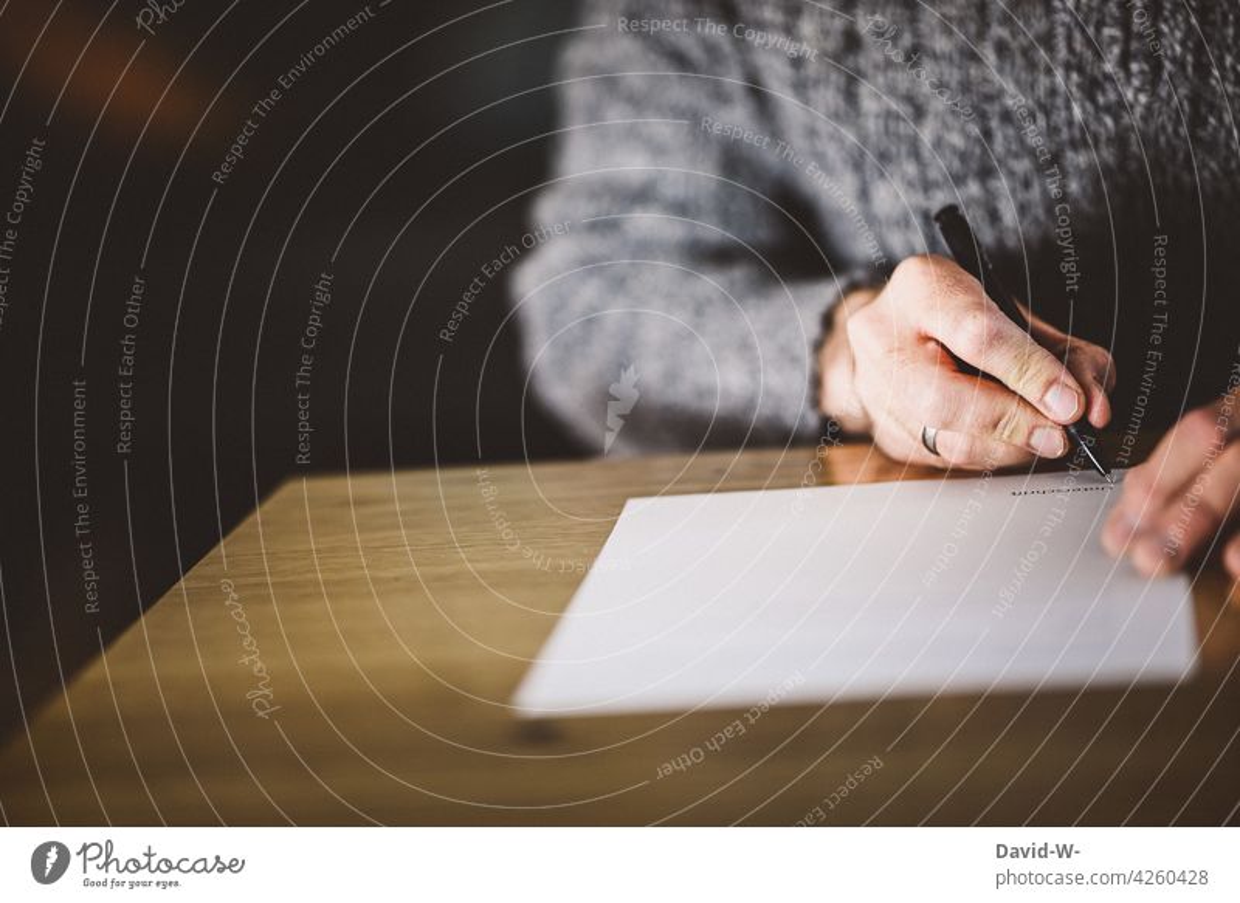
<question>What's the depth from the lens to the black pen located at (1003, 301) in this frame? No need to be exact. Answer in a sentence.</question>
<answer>Seen from the camera, the black pen located at (1003, 301) lies at a depth of 27 inches.</answer>
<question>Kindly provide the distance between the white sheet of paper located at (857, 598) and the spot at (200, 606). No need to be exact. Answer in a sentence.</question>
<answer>Measured point to point, the white sheet of paper located at (857, 598) and the spot at (200, 606) are 9 inches apart.</answer>
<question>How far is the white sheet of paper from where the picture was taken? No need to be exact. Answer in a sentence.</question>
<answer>The camera depth at the white sheet of paper is 24 inches.</answer>
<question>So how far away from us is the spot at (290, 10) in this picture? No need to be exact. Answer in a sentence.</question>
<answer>As far as I can tell, the spot at (290, 10) is 27 inches from the camera.</answer>
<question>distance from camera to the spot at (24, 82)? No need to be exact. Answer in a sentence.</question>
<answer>The camera sees the spot at (24, 82) at a depth of 28 inches.</answer>
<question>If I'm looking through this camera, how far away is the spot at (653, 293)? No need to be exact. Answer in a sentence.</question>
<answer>Measured from the camera, the spot at (653, 293) is 29 inches away.</answer>
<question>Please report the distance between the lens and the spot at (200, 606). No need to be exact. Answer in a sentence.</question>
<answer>Looking through the camera, the spot at (200, 606) is about 26 inches away.</answer>
